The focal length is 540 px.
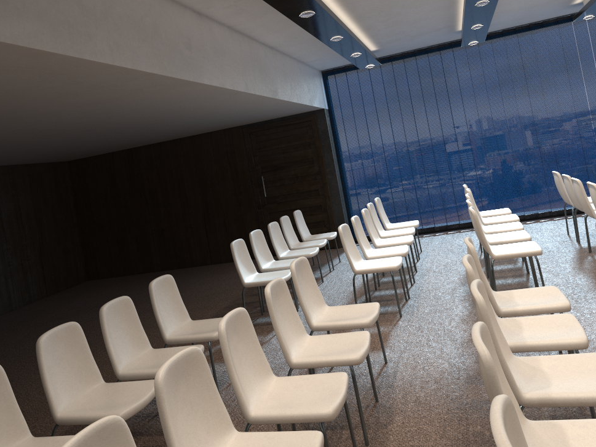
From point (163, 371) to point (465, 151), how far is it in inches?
304

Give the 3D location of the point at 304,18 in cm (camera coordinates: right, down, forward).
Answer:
(6, -191, 484)

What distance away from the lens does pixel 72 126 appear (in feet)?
19.9

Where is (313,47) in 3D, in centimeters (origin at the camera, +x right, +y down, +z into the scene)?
(23, -245, 729)

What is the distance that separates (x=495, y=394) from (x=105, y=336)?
8.55 feet

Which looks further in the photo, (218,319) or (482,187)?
(482,187)

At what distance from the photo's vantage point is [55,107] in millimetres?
4661

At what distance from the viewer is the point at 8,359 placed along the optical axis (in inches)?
249

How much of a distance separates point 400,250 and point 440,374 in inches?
89.0

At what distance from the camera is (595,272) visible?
18.2 feet

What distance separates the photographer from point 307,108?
877 cm

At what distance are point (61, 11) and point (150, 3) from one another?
1122 mm

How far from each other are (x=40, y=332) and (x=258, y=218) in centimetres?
401

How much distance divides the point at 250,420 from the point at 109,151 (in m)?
8.67

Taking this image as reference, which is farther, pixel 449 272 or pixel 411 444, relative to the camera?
pixel 449 272

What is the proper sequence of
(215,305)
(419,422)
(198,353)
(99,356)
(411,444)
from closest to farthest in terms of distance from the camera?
(198,353) < (411,444) < (419,422) < (99,356) < (215,305)

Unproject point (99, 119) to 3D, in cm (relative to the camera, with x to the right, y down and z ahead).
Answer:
(-220, -114, 584)

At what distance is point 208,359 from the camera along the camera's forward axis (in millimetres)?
5082

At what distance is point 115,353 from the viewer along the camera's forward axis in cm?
368

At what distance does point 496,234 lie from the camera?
5874 mm

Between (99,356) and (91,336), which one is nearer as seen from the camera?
(99,356)

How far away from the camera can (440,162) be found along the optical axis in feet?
29.9

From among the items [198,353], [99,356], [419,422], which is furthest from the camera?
[99,356]
